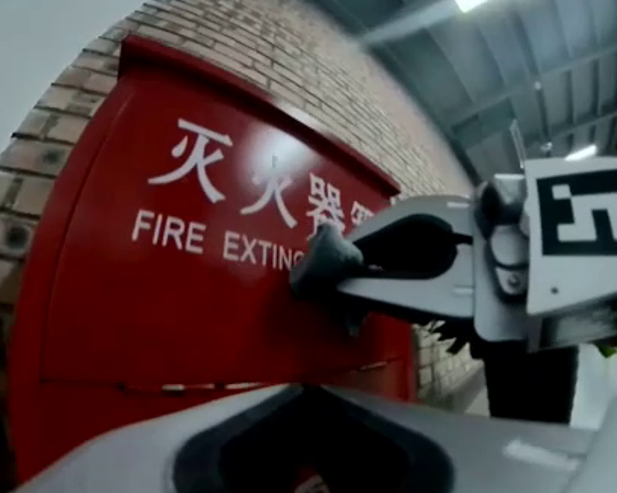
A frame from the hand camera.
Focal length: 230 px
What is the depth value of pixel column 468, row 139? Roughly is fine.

2.46 m.

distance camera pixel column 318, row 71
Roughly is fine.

0.78 m.

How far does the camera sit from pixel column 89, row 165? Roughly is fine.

0.09 m.

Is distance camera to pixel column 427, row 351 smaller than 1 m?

Yep.

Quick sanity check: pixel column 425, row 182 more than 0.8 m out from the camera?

Yep.

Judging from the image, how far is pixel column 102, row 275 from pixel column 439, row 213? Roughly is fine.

0.20 m.

